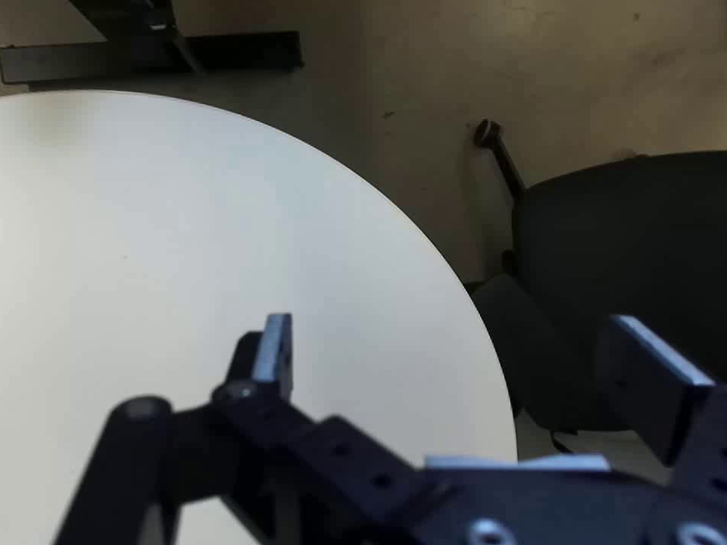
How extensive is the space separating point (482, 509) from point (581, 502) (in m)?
0.020

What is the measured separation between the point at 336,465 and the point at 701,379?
9.0 centimetres

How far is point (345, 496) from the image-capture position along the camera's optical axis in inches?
3.23

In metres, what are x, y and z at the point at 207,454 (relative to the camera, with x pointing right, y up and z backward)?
(-0.031, -0.036, -0.109)

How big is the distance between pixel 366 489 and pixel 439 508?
12 mm

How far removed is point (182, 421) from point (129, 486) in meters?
0.022

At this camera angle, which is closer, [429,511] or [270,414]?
[429,511]

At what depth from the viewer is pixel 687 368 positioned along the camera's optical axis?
0.133 m

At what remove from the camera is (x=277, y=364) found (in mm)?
130

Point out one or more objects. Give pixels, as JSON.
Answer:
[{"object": "round white table", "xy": [79, 264]}]

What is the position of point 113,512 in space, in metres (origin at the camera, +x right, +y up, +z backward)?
(-0.038, -0.036, -0.082)

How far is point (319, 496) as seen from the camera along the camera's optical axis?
0.293ft

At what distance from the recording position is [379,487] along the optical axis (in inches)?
3.32

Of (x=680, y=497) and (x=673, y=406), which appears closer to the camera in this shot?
(x=680, y=497)

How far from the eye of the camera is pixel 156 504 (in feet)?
0.284

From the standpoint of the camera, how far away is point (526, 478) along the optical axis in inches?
3.81

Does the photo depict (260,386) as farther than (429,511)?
Yes

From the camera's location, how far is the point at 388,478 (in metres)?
0.087
